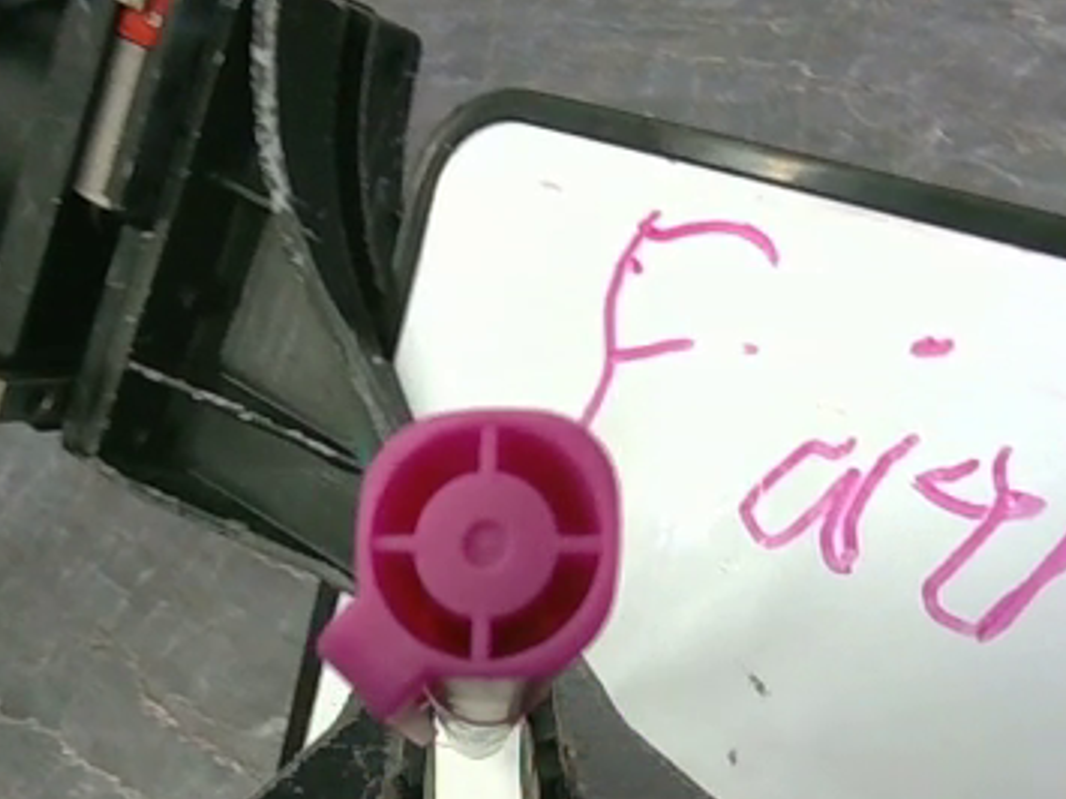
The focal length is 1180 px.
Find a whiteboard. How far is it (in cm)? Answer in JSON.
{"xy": [1034, 557], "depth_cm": 16.8}
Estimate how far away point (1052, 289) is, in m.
0.165
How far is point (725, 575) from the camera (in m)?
0.194
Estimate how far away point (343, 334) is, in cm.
21.5
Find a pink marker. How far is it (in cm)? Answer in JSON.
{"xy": [487, 506], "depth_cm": 7.3}
